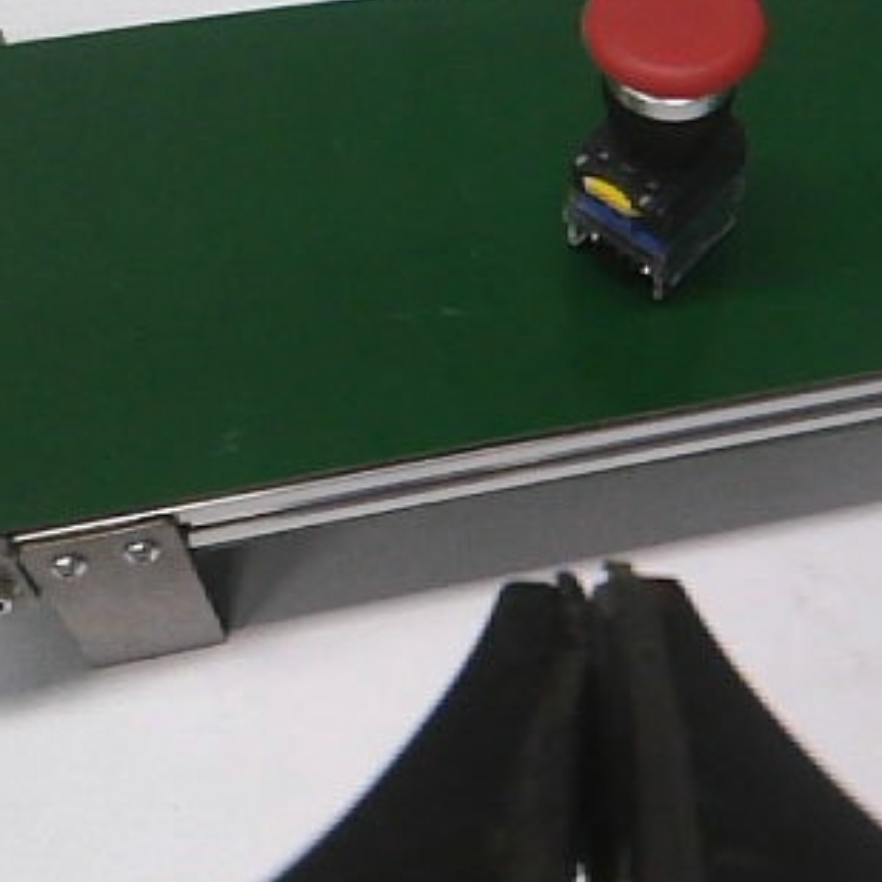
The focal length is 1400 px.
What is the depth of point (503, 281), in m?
0.340
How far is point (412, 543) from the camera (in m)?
0.377
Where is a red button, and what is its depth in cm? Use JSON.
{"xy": [677, 27], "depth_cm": 28.4}
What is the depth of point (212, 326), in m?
0.330
